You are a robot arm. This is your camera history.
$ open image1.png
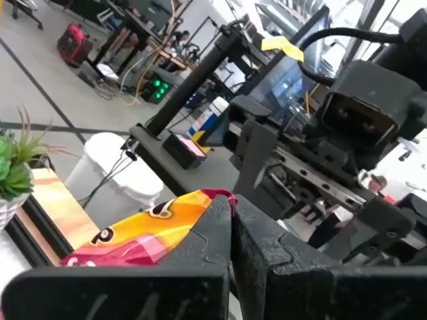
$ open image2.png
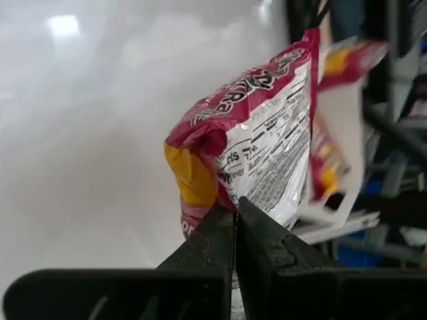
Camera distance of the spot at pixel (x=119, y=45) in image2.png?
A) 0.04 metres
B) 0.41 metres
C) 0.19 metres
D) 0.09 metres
C
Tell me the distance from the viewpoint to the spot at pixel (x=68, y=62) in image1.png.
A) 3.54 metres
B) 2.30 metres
A
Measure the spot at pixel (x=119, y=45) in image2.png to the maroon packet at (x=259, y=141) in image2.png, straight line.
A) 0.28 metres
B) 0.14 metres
B
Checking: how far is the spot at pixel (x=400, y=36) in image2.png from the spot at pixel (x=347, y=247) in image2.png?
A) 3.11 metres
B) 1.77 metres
B
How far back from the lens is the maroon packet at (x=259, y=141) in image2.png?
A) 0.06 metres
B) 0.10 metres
B
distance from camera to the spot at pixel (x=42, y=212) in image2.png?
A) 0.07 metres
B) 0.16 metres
B
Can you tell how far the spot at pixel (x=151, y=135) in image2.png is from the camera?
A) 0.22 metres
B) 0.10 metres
A
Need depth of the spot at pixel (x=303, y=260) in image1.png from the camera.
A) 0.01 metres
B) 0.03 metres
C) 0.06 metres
C
